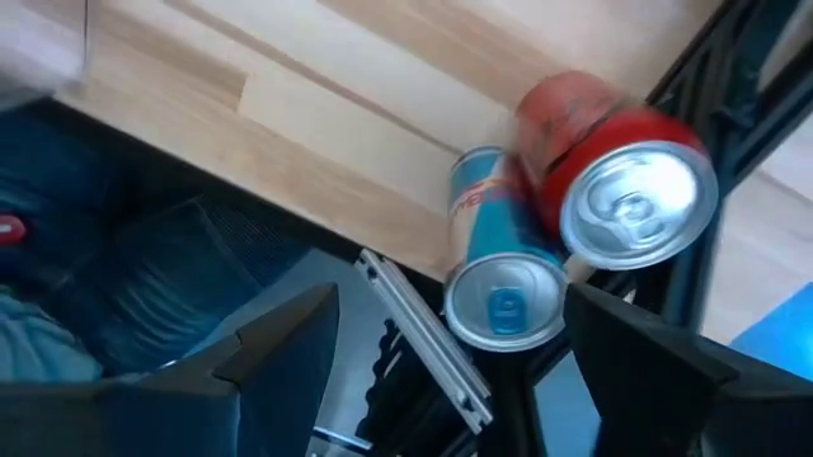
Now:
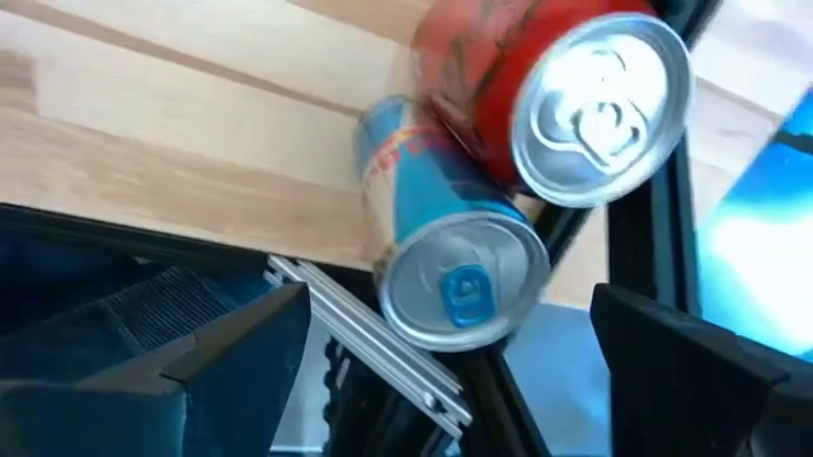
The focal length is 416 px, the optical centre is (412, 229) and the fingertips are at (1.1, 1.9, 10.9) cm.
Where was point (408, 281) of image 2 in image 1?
[466, 291]
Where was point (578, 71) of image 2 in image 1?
[626, 172]
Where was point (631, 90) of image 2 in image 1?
[664, 195]
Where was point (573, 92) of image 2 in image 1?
[618, 186]
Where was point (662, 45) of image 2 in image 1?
[698, 170]
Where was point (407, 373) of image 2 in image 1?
[448, 369]
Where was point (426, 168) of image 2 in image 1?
[500, 212]
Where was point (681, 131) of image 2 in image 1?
[700, 232]
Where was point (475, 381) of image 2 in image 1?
[501, 387]
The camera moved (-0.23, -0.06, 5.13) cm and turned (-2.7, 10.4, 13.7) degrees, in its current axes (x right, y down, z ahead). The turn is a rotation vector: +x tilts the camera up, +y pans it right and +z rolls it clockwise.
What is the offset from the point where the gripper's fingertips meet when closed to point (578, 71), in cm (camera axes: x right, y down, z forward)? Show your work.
Match in image 1: (626, 172)
Lens distortion: small
Corrected for the turn = (626, 172) rotated by (2.7, -10.4, -13.7) degrees = (520, 119)
Shift in x = 520 - 578 = -58 px
Pixels from centre = 520 - 412 = 108 px
Depth = (focal length * move right - pixels from centre * move ahead) / shift = (416 * (-0.23) - 108 * 5.13) / (-58) = (-95.68 - 554.04) / (-58) = -649.72 / (-58) = 11.2 cm
Right of the camera = (x - centre x) * depth / focal length = (578 - 412) * 11.2 / 416 = 4.5 cm
Down from the camera = (y - centre y) * depth / focal length = (71 - 229) * 11.2 / 416 = -4.3 cm
From the fingertips = (right, down, depth) - fingertips = (4.5, -4.3, 11.2) - (1.1, 1.9, 10.9) = (3.4, -6.2, 0.3) cm
Between the fingers? no
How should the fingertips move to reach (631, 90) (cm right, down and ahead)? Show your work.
Match in image 1: (664, 195)
Lens distortion: small
Corrected for the turn = (664, 195) rotated by (2.7, -10.4, -13.7) degrees = (556, 133)
Shift in x = 556 - 631 = -75 px
Pixels from centre = 556 - 412 = 144 px
Depth = (focal length * move right - pixels from centre * move ahead) / shift = (416 * (-0.23) - 144 * 5.13) / (-75) = (-95.68 - 738.72) / (-75) = -834.4 / (-75) = 11.1 cm
Right of the camera = (x - centre x) * depth / focal length = (631 - 412) * 11.1 / 416 = 5.8 cm
Down from the camera = (y - centre y) * depth / focal length = (90 - 229) * 11.1 / 416 = -3.7 cm
From the fingertips = (right, down, depth) - fingertips = (5.8, -3.7, 11.1) - (1.1, 1.9, 10.9) = (4.7, -5.6, 0.2) cm
Between the fingers? no
